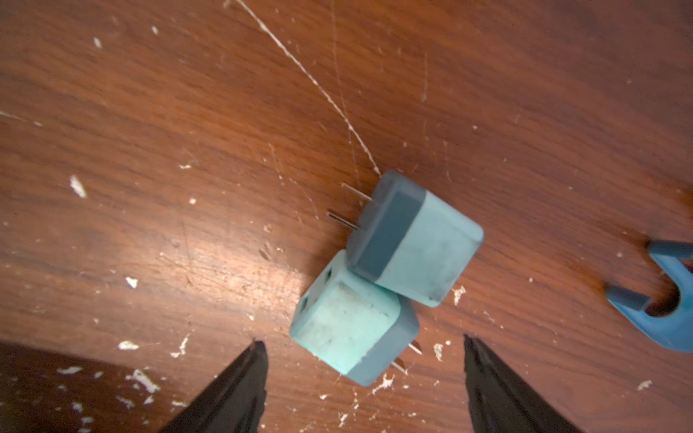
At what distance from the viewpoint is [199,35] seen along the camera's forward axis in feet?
0.310

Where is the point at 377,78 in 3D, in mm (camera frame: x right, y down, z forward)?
(10, -56, 105)

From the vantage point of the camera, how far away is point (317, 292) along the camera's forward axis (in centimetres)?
10.9

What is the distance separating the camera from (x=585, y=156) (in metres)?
0.122

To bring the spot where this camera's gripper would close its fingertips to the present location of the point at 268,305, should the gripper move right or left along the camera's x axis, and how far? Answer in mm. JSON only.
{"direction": "left", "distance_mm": 46}

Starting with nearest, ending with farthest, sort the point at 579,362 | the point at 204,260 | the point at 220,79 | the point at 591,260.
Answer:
1. the point at 220,79
2. the point at 204,260
3. the point at 591,260
4. the point at 579,362

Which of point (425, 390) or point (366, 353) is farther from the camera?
point (425, 390)

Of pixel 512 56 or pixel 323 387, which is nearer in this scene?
pixel 512 56

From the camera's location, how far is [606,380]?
167 mm

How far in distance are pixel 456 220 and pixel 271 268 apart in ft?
0.295

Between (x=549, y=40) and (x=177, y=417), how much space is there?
0.610 feet

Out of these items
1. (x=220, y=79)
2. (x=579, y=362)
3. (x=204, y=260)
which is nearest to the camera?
(x=220, y=79)

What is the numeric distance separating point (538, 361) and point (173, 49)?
250 mm

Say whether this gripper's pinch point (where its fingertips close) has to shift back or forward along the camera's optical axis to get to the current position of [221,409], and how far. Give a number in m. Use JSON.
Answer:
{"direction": "back", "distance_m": 0.021}

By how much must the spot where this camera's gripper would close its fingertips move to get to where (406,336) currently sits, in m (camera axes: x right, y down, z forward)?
(0.023, -0.001, 0.013)

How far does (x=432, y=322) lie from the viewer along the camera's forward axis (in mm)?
142

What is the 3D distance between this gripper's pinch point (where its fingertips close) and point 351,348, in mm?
13

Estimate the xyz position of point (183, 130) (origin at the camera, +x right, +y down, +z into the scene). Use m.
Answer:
(-0.072, -0.035, 0.103)

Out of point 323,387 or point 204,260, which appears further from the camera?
point 323,387

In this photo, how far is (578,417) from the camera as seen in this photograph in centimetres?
17.5

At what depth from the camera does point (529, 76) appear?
0.360 feet

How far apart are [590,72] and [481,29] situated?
57 mm

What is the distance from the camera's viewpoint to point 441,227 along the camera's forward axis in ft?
0.315

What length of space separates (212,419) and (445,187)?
121mm

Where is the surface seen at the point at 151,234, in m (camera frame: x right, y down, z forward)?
(-0.095, 0.007, 0.114)

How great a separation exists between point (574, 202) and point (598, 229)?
2.4 centimetres

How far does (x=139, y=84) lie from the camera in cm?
9.7
